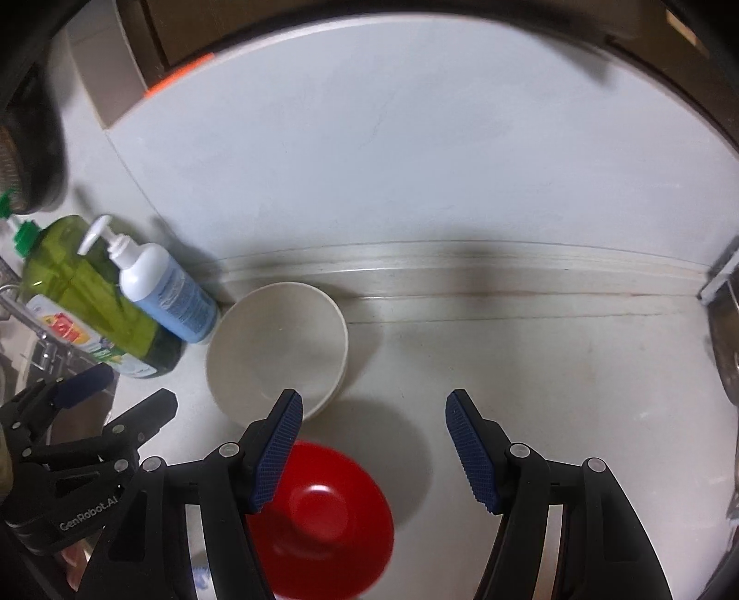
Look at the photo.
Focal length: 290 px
Between the white pump bottle at <162, 286> and the white bowl at <277, 346>, the one that lies farther from the camera is the white bowl.
The depth of the red bowl at <333, 508> is 18.0 cm.
Of the point at <304, 392> and the point at <303, 513>, the one with the larger depth is the point at <304, 392>.
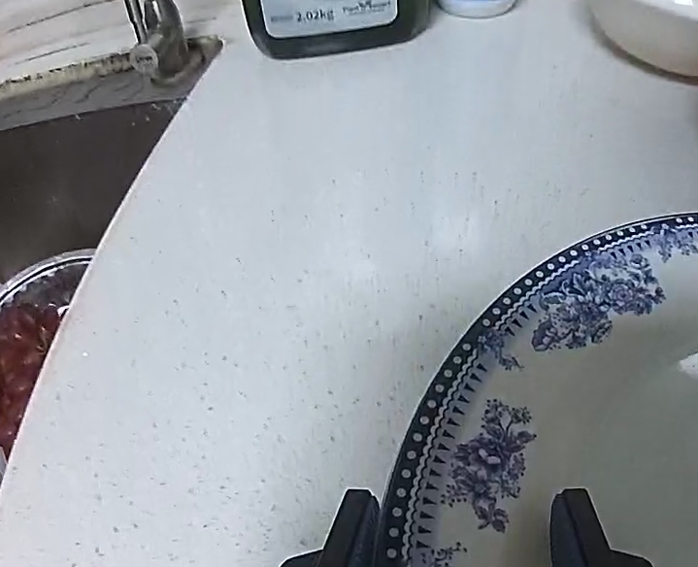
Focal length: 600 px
Between the point at <110, 31> and the white countertop at <299, 240>, the one that lies farther from the camera is the point at <110, 31>.
The depth of the point at <358, 191> is 25.8 cm.
Of the point at <418, 335> and the point at <104, 66>, the one with the larger depth is the point at <104, 66>.
